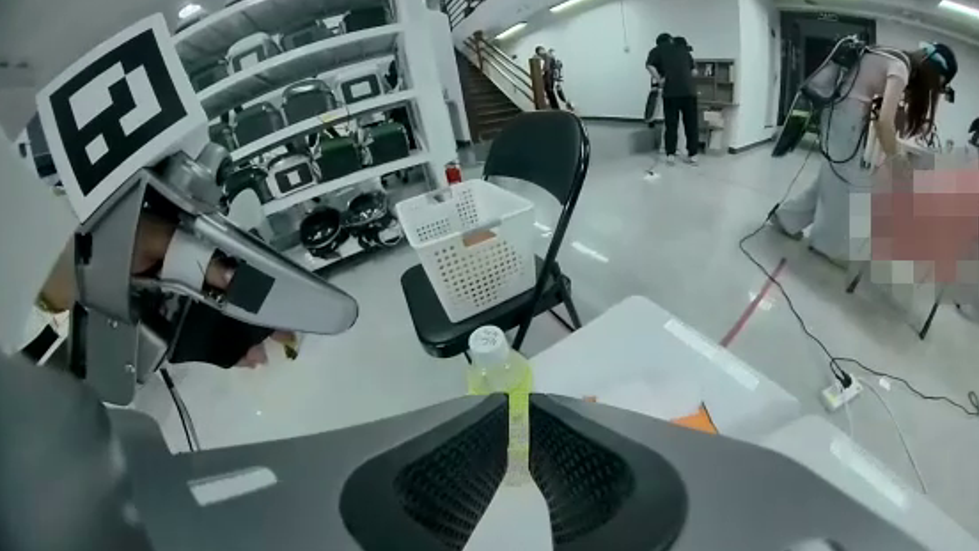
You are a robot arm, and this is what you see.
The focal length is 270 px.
[INFO] the basket breadth: 23.0 cm
[INFO] the bottle at (495,367) distance to camera: 21.1 cm
